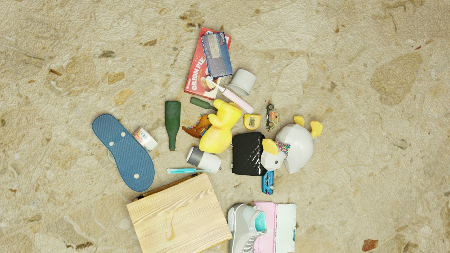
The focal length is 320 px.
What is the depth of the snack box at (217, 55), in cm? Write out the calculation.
Edges: (212, 33), (221, 76)
Real span across the view ~ 15.3 cm
Span in pixels = sqrt((221 - 212)**2 + (76 - 33)**2) = 44 px
Distance = focal length * real span / span in pixels = 320 * 15.3 / 44 = 111.3 cm
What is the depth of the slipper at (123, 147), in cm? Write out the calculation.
Edges: (102, 114), (147, 189)
Real span across the view ~ 29.9 cm
Span in pixels = sqrt((147 - 102)**2 + (189 - 114)**2) = 87 px
Distance = focal length * real span / span in pixels = 320 * 29.9 / 87 = 110.0 cm
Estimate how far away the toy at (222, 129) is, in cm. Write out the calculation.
Edges: (230, 102), (212, 153)
Real span across the view ~ 18.9 cm
Span in pixels = sqrt((230 - 212)**2 + (153 - 102)**2) = 54 px
Distance = focal length * real span / span in pixels = 320 * 18.9 / 54 = 112.0 cm
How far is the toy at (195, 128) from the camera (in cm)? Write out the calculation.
Edges: (182, 129), (207, 114)
Real span across the view ~ 10.4 cm
Span in pixels = sqrt((207 - 182)**2 + (129 - 114)**2) = 29 px
Distance = focal length * real span / span in pixels = 320 * 10.4 / 29 = 114.8 cm
